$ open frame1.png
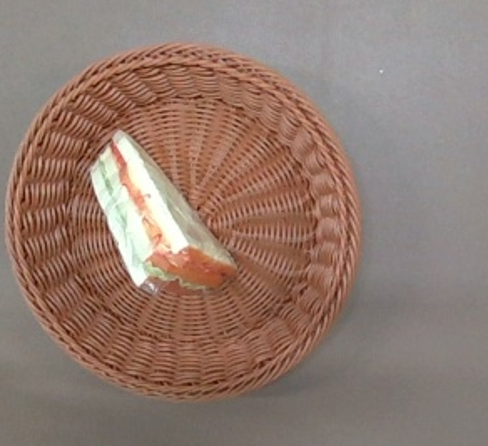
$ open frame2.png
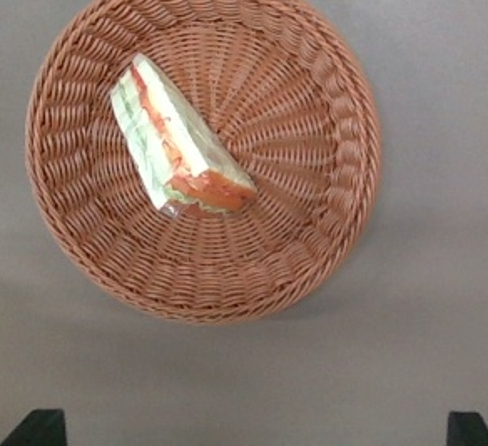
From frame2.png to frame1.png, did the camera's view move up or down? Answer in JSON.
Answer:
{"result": "up"}
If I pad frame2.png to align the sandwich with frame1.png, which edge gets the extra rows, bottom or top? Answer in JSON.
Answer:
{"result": "top"}
